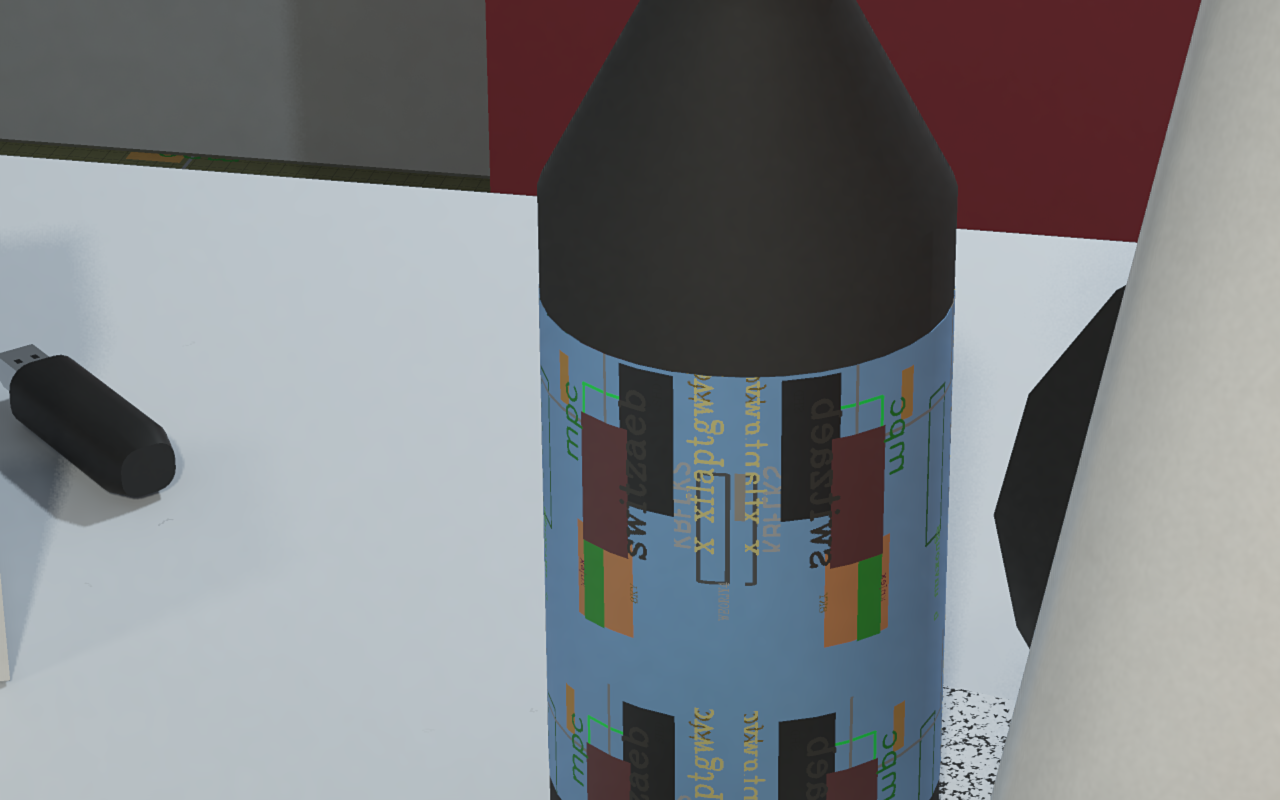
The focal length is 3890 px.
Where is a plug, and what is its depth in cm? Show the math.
Location: (87, 422)
Edge pixels: (59, 452), (108, 387)
Apparent size = √((108 − 59)² + (452 − 387)²) = 81 px
Physical size ≈ 1.5 cm
Depth = focal length × physical size / apparent size = 3890 × 1.5 / 81 = 72.0 cm
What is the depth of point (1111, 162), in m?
2.255
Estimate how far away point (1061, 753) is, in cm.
33.0
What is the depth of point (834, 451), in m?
0.546
